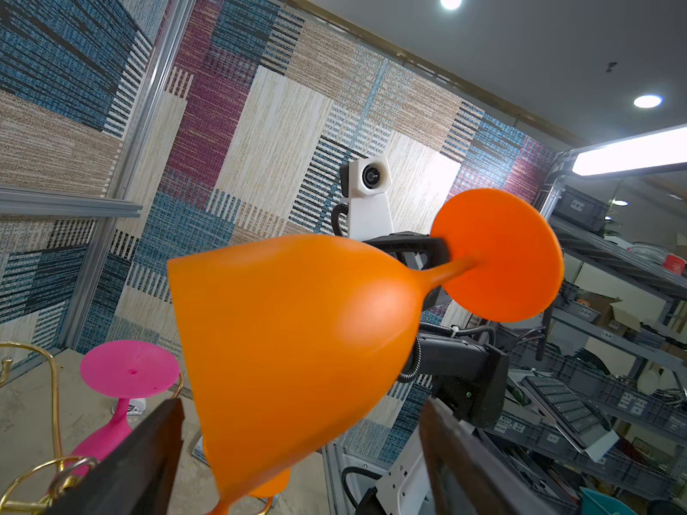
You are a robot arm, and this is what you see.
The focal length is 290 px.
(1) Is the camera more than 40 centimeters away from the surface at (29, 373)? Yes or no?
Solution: yes
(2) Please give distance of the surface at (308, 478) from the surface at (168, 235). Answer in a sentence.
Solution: A string stretched from the surface at (308, 478) to the surface at (168, 235) would measure 65.1 centimeters.
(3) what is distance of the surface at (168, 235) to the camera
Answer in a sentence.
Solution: Along the camera's viewing axis, the surface at (168, 235) is 68.7 centimeters out.
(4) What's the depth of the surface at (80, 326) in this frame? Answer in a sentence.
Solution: The camera sees the surface at (80, 326) at a depth of 66.8 centimeters.
